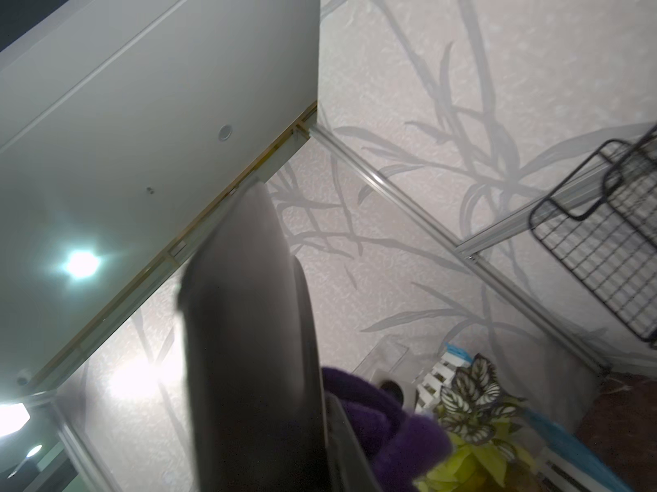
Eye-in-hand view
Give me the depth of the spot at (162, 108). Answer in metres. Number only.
1.559
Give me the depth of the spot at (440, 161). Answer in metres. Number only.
0.646
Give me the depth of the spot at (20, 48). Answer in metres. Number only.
0.957
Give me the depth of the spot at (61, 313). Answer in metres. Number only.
1.913
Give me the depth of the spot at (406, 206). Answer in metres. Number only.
0.822
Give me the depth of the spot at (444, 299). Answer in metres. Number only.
0.785
